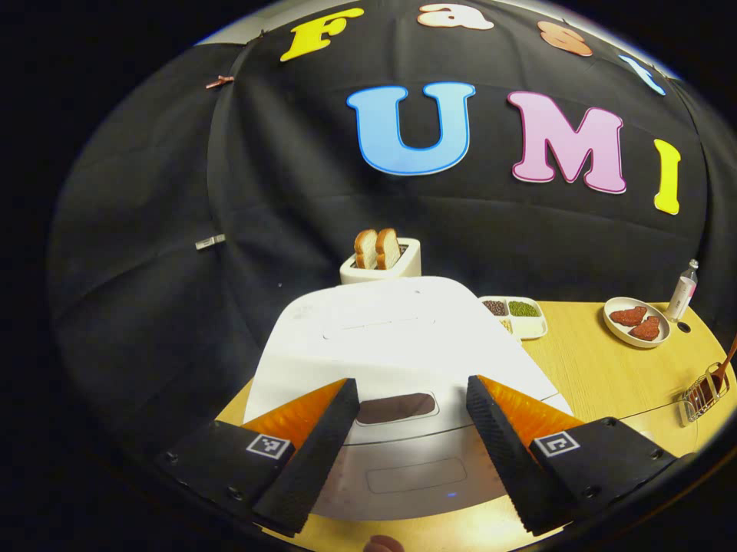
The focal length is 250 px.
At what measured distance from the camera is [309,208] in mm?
673

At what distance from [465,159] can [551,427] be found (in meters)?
0.598

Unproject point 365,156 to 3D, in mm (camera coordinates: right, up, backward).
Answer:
(-18, 346, -559)

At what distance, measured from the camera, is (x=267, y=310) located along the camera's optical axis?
2.786 feet

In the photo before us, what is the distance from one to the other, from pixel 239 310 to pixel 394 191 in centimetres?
69.3

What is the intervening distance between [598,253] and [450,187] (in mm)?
443

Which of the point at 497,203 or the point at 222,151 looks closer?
the point at 497,203

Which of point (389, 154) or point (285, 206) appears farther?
point (285, 206)

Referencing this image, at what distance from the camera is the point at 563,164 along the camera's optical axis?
395mm

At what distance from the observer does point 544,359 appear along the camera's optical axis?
333mm

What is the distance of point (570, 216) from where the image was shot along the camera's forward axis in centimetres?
43.9

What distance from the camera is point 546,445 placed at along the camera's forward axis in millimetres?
51

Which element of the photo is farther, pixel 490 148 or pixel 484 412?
pixel 490 148

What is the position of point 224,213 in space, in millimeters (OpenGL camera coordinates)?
(-486, 232, -695)

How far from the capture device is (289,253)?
76.3 cm

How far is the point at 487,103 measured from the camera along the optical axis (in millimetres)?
399

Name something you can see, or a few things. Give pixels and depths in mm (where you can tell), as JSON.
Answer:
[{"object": "table", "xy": [605, 368], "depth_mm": 252}, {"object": "rice cooker", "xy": [405, 337]}]

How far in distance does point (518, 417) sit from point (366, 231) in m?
0.432
